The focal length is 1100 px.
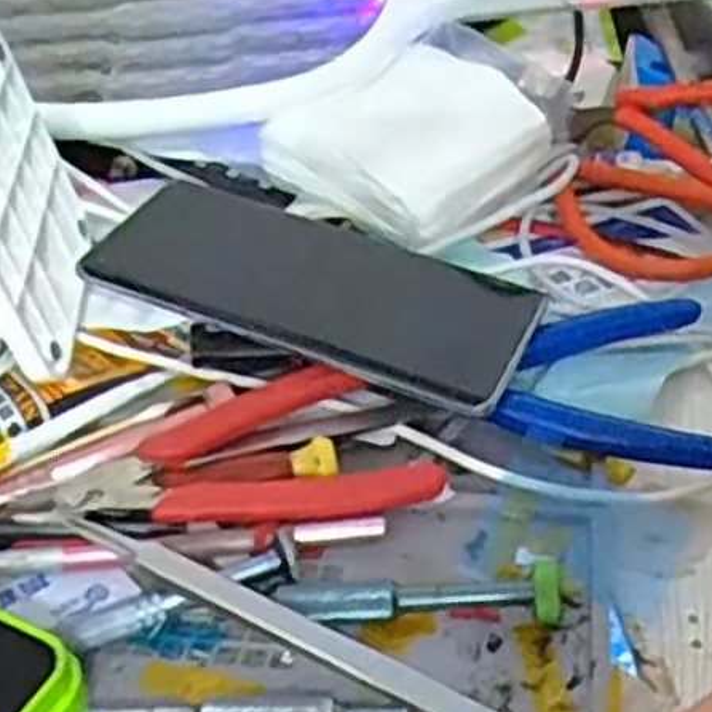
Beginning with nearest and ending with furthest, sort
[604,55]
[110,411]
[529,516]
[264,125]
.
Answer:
[529,516] → [110,411] → [264,125] → [604,55]

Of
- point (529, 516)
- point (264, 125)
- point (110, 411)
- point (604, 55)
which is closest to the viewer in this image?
point (529, 516)

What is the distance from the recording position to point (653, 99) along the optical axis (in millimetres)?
489

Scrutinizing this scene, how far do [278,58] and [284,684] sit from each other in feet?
0.96

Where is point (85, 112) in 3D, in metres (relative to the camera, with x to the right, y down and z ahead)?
(-0.113, -0.102, 0.465)

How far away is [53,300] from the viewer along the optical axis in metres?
0.39

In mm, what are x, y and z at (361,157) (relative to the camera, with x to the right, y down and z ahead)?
(2, -81, 448)

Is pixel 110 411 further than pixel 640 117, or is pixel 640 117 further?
pixel 640 117

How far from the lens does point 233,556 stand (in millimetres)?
339

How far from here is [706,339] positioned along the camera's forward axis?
41.0 centimetres

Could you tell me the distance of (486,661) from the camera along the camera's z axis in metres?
0.30

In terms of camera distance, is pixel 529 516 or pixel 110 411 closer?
pixel 529 516

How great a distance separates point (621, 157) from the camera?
0.51 meters

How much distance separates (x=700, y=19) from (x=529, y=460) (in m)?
0.33

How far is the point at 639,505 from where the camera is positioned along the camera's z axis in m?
0.35

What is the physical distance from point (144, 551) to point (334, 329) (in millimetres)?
160

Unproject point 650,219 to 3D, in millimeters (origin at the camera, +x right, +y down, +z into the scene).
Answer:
(131, -61, 483)

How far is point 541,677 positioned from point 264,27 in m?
0.33

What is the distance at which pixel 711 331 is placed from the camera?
0.42m

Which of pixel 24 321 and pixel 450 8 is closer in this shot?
pixel 24 321

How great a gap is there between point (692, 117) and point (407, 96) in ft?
0.43

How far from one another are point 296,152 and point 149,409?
0.446 feet

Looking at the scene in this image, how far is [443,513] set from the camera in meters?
0.35
